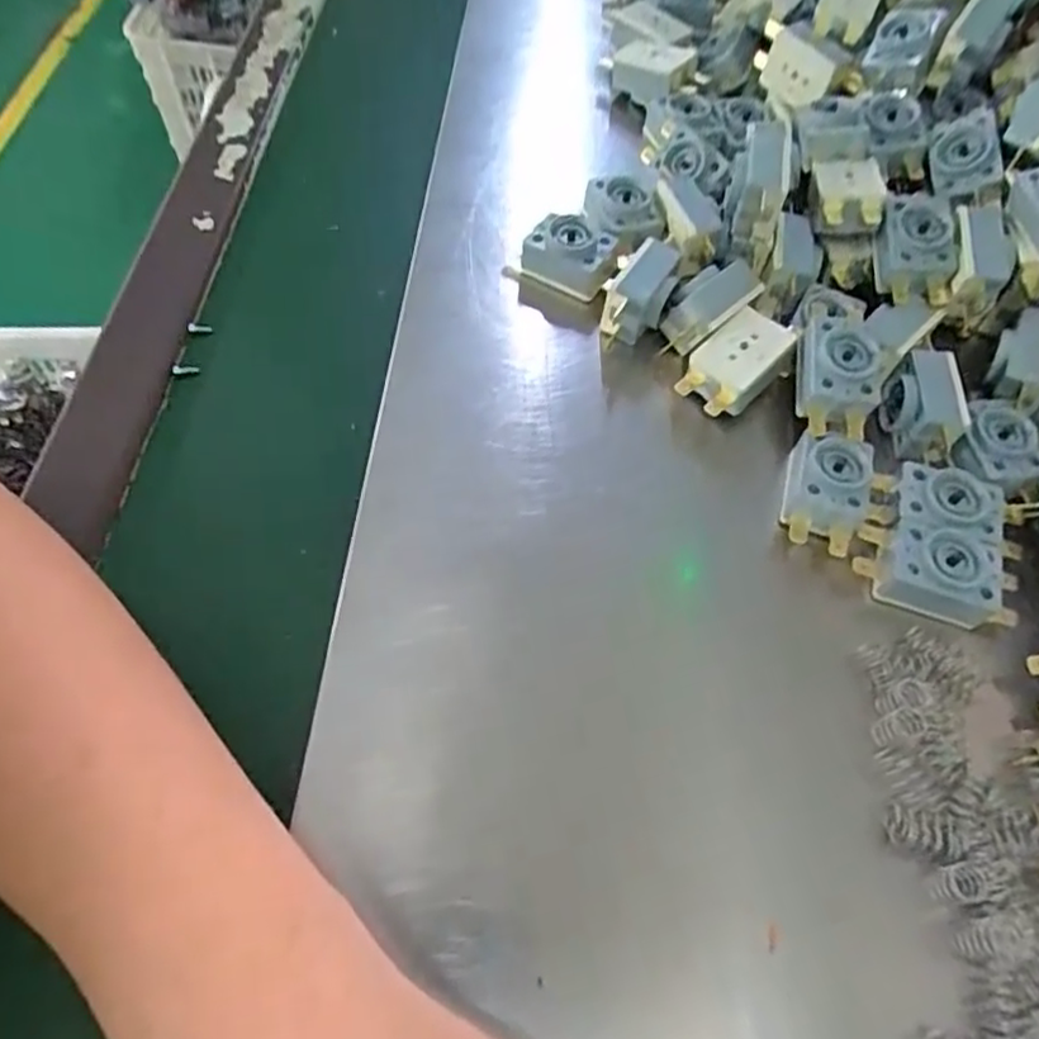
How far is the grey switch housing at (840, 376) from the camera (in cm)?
29.8
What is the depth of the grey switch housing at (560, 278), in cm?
34.6
